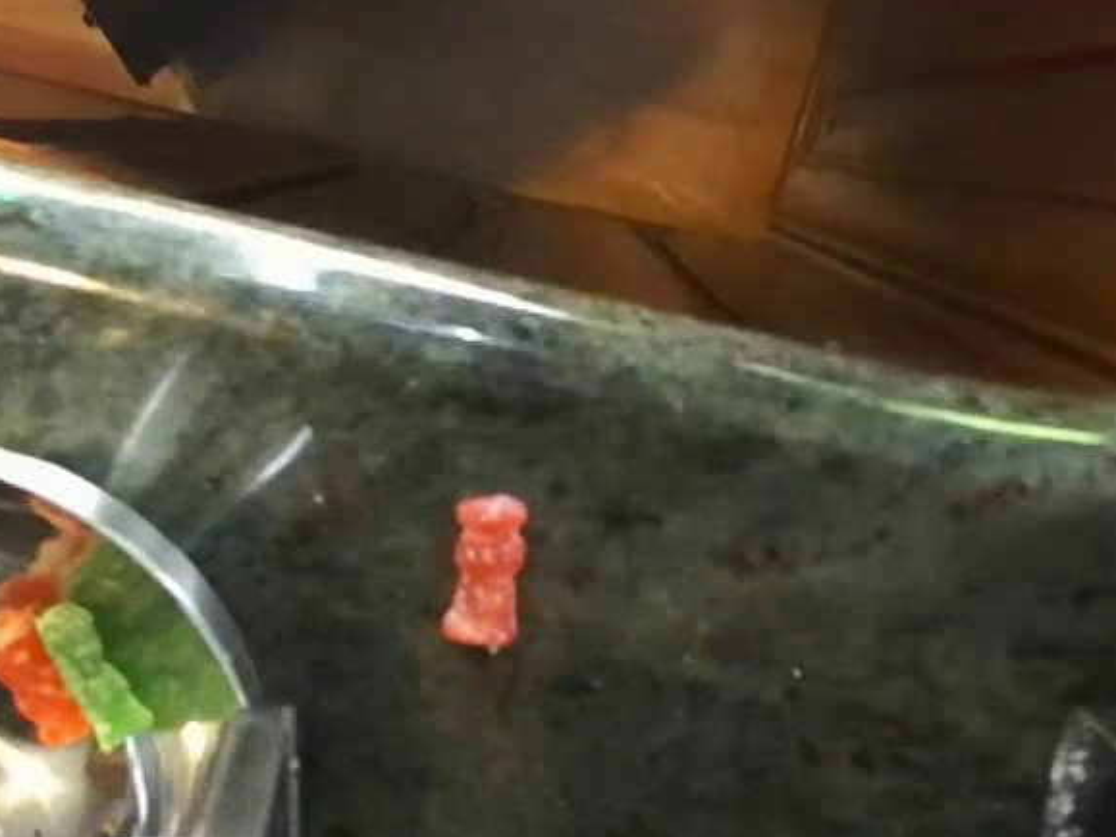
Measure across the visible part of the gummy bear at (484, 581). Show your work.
Physical span ≈ 3.0 cm
Opposite edges: (476, 649), (495, 494)
Span in pixels = √((495 - 476)² + (649 - 494)²) = 156 px
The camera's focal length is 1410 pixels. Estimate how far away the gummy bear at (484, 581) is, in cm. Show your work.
Distance = focal length × physical span / span in pixels = 1410 × 3.0 / 156 = 27.1 cm
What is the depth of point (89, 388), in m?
0.268
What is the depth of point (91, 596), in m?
0.254
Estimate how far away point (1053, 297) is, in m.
0.445
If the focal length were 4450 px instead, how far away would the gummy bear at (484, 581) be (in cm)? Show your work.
Distance = focal length × physical span / span in pixels = 4450 × 3.0 / 156 = 85.6 cm
